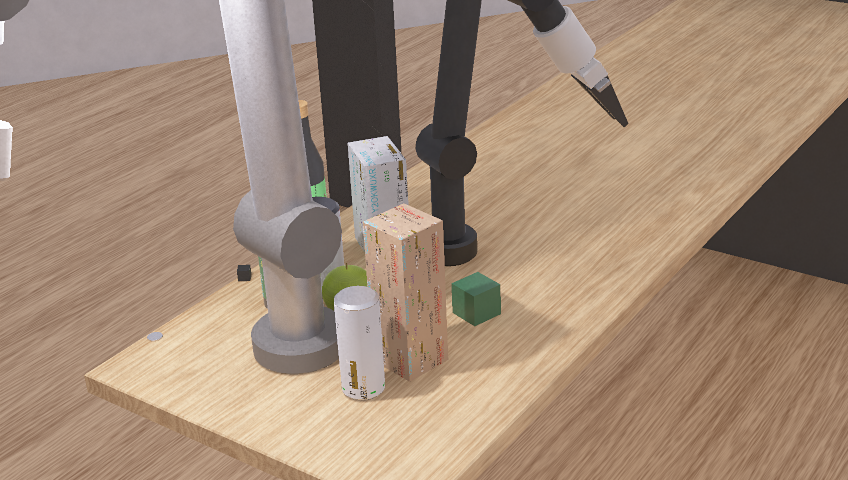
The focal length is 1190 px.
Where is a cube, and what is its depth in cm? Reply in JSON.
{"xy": [476, 298], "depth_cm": 154.7}
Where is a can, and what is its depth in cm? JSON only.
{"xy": [359, 342], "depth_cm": 138.4}
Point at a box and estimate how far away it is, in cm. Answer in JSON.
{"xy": [375, 180], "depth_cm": 166.5}
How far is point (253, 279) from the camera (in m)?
1.700
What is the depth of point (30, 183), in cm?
376.3
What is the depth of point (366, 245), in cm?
142.1
